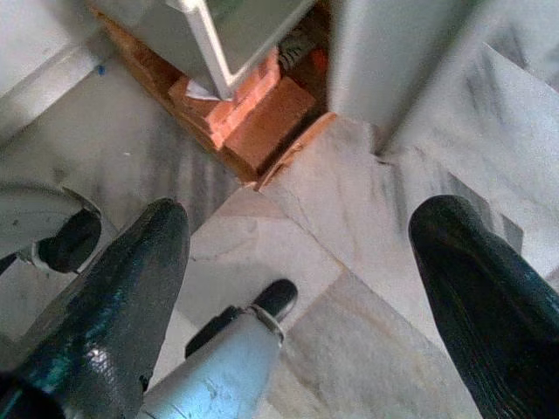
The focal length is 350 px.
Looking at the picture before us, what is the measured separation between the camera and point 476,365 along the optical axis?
72 mm

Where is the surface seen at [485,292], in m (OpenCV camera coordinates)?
(0.041, 0.017, 0.070)

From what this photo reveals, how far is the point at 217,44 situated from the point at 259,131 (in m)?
0.261

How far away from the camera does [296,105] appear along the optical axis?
72.2cm

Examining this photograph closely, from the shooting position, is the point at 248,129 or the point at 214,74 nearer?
the point at 214,74

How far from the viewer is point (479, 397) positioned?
0.071 metres

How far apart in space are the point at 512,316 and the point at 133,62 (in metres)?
0.798

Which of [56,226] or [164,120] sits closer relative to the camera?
[56,226]

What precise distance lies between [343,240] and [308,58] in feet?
1.376

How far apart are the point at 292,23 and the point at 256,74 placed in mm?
106

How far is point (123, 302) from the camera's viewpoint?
0.063 m

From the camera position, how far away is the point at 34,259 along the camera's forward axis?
43.9cm

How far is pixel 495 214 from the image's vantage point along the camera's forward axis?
0.736 meters

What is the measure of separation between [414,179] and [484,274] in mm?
731

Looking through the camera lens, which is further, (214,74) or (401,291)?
(401,291)

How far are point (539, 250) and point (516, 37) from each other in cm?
49.2

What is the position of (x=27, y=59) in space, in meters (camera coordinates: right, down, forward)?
(-0.527, -0.309, 0.739)

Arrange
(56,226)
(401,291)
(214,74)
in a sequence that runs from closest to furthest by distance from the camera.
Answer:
(56,226) < (214,74) < (401,291)

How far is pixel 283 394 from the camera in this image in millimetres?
681

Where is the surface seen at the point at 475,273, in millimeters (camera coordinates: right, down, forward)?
(41, 14, 73)

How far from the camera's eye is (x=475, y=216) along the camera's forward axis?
0.280ft

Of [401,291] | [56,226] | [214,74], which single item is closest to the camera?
[56,226]

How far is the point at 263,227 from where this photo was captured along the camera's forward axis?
74.1cm
